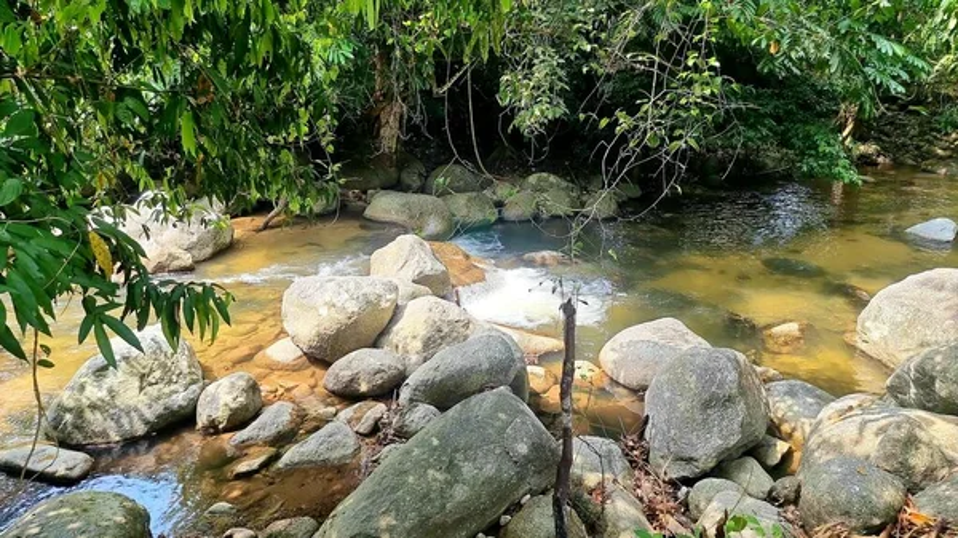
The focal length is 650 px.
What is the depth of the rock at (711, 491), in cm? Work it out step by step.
Edge pixels: (690, 517), (743, 488)
Real size ≈ 36.4 cm
Size in pixels = √((743 - 690)² + (517 - 488)²) = 60 px
Distance from the camera = focal length × real size / size in pixels = 650 × 36.4 / 60 = 394.3 cm
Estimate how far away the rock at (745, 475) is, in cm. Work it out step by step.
Edge pixels: (720, 465), (768, 495)
Real size ≈ 36.5 cm
Size in pixels = √((768 - 720)² + (495 - 465)²) = 57 px
Distance from the camera = focal length × real size / size in pixels = 650 × 36.5 / 57 = 416.2 cm
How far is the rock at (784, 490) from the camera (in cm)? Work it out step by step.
Edge pixels: (768, 492), (799, 492)
Real size ≈ 18.8 cm
Size in pixels = 799 - 768 = 31 px
Distance from the camera = focal length × real size / size in pixels = 650 × 18.8 / 31 = 394.2 cm
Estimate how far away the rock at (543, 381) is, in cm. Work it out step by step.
Edge pixels: (528, 380), (557, 380)
Real size ≈ 25.5 cm
Size in pixels = 557 - 528 = 29 px
Distance from the camera = focal length × real size / size in pixels = 650 × 25.5 / 29 = 571.6 cm
